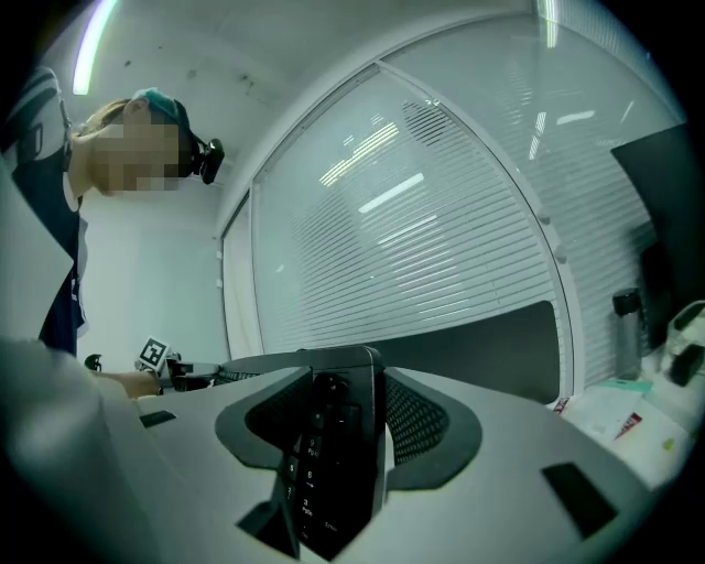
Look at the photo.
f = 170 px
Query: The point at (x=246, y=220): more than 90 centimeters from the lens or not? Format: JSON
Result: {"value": true}
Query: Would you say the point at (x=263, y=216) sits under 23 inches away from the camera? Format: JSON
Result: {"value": false}
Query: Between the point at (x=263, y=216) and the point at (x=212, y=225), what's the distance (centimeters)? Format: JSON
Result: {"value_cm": 128.5}
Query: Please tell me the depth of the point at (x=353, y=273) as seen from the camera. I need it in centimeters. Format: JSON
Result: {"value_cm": 53.7}
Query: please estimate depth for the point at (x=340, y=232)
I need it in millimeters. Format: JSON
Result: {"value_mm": 578}
